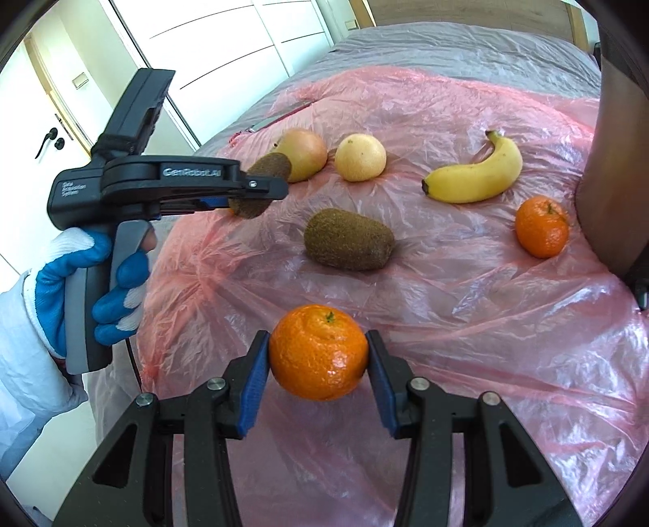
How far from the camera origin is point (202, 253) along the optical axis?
237 millimetres

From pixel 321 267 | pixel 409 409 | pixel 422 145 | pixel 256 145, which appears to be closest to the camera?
pixel 409 409

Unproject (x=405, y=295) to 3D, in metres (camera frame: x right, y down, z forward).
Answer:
(0.055, 0.015, 0.149)

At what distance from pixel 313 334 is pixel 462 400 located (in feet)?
0.207

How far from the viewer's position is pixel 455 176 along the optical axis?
169mm

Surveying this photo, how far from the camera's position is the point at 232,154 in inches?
14.99

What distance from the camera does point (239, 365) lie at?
88mm

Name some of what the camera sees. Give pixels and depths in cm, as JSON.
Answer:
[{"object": "mandarin", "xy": [319, 352], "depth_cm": 9.3}]

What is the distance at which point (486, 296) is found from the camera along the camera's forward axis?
0.123 meters

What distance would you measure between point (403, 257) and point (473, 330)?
2.90 inches

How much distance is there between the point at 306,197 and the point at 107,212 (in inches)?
7.40

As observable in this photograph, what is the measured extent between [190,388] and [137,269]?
3.57 inches

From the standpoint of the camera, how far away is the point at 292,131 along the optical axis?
26.7 cm

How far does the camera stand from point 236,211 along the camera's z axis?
198mm

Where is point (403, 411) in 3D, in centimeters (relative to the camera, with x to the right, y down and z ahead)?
(2.7, 4.5, 6.7)

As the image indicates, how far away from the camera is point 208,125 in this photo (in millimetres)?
826

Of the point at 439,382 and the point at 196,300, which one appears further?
the point at 196,300

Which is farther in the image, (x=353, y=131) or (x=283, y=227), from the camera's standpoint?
(x=353, y=131)
